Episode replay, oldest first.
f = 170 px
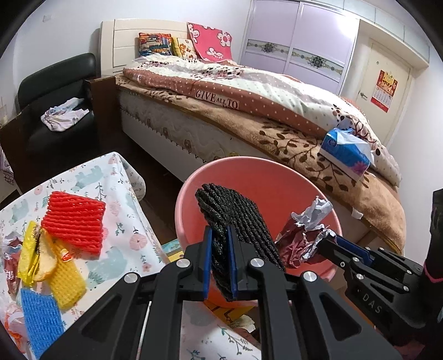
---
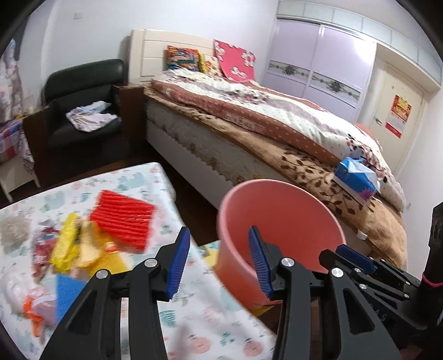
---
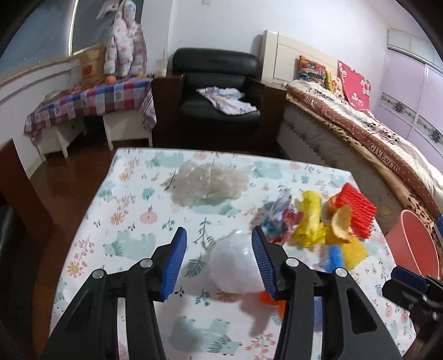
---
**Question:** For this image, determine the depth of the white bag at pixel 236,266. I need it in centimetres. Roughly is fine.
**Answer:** approximately 13cm

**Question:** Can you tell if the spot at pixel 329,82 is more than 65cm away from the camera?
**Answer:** yes

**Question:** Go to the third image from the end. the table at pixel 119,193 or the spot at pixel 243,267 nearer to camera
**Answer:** the spot at pixel 243,267

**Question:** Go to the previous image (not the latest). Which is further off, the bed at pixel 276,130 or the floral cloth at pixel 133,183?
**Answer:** the bed

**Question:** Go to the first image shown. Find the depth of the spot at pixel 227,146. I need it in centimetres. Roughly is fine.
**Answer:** approximately 53cm

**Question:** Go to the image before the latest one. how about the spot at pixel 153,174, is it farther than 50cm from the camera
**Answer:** no

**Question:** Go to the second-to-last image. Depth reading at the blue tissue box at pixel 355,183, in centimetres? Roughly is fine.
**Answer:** approximately 36cm

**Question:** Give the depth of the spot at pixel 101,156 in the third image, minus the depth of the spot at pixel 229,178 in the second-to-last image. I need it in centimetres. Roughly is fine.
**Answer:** 43cm

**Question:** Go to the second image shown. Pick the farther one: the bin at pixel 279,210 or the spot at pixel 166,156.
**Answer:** the spot at pixel 166,156

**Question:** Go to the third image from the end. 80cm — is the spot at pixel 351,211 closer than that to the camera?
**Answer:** yes

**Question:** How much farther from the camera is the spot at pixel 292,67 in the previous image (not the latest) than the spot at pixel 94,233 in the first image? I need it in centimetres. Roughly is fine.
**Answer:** 197cm

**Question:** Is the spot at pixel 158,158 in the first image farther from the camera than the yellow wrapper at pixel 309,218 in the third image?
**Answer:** yes

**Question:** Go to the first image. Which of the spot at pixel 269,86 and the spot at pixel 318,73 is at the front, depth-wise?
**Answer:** the spot at pixel 269,86

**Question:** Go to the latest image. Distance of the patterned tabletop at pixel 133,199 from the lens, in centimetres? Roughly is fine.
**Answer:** approximately 22cm

